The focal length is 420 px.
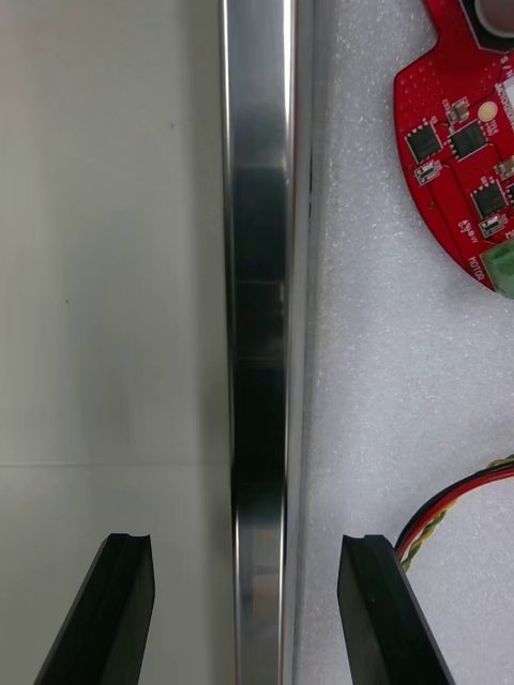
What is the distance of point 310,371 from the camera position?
104 millimetres

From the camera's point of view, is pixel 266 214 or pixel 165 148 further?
pixel 165 148

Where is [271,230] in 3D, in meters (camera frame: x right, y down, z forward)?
(0.004, -0.019, 0.072)

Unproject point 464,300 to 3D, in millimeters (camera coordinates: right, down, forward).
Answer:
(50, -10, 98)

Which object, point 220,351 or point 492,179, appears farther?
point 220,351

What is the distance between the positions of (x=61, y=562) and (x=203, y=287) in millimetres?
99

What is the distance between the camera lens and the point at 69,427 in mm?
115

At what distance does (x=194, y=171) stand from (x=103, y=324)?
0.043m

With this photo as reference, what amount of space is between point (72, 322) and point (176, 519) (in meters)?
0.065

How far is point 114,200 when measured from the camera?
0.095m

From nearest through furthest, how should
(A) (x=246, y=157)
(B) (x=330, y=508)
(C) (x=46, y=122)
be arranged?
1. (A) (x=246, y=157)
2. (C) (x=46, y=122)
3. (B) (x=330, y=508)

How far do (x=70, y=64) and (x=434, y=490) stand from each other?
0.135 meters

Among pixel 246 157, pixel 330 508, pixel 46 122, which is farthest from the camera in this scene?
pixel 330 508

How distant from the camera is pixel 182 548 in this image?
129 millimetres

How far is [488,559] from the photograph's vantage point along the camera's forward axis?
4.90 inches

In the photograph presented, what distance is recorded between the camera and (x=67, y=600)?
0.137 meters

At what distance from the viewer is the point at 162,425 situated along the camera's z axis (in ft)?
0.377

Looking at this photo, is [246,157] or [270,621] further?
[270,621]

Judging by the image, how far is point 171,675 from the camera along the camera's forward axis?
0.490 feet

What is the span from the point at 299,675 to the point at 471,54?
0.586 feet

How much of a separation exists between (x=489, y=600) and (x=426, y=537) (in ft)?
0.115

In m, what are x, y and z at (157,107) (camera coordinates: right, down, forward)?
(-0.019, -0.050, 0.089)

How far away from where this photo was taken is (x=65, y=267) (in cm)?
10.0
